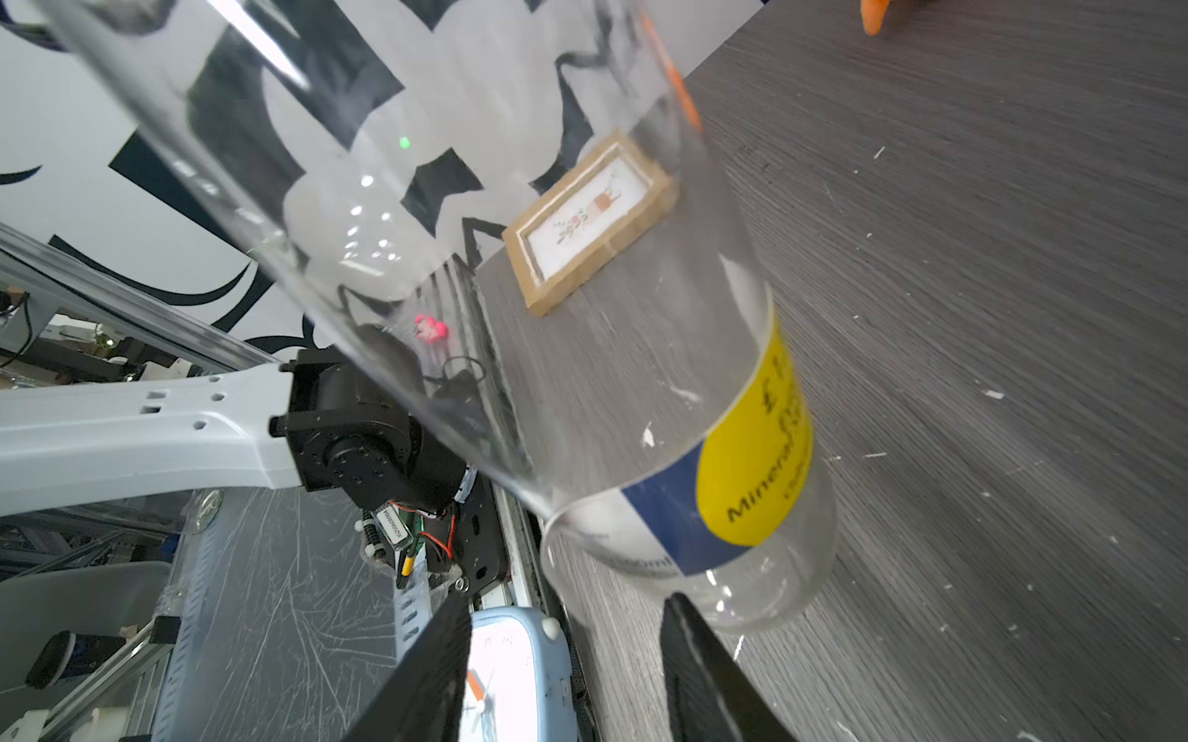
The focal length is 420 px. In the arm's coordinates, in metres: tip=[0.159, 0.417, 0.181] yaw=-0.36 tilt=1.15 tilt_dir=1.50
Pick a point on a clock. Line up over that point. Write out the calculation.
Clock: pixel (517, 704)
Where the gripper would land: (747, 652)
Offset right in the image ≈ -0.118 m
Offset up in the image ≈ -0.022 m
Image right, in the arm's axes = (cos(yaw), sin(yaw)) = (cos(-0.36), sin(-0.36)) = (0.936, -0.352)
Image up, in the arm's axes = (-sin(yaw), cos(yaw)) = (0.352, 0.936)
Move = offset right × image right + offset up × image up = -0.118 × (0.936, -0.352) + (-0.022) × (0.352, 0.936) = (-0.118, 0.021) m
Goal = tip + move = (0.159, 0.417) + (-0.118, 0.021) = (0.041, 0.438) m
Distance to move = √((-0.118)² + 0.021²) = 0.120 m
Lined up before moving (within 0.02 m)? 0.120 ≥ 0.02, so no
